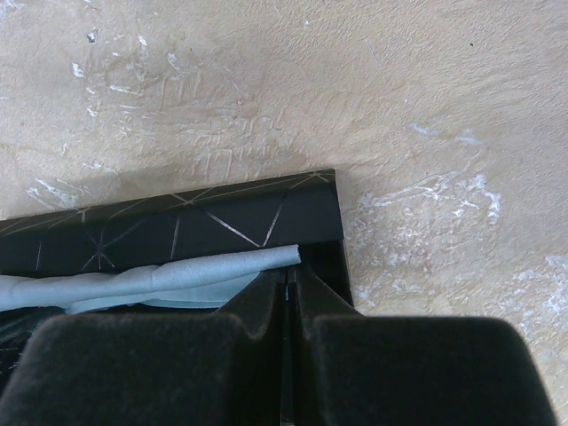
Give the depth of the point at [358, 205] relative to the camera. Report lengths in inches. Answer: roughly 5.6 inches
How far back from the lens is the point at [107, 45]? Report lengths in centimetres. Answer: roughly 13.1 centimetres
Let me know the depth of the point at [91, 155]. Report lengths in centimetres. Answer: roughly 14.8 centimetres
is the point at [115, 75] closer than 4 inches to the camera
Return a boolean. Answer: false
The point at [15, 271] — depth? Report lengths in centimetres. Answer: roughly 14.1 centimetres
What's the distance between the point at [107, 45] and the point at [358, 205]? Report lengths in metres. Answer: roughly 0.115 metres
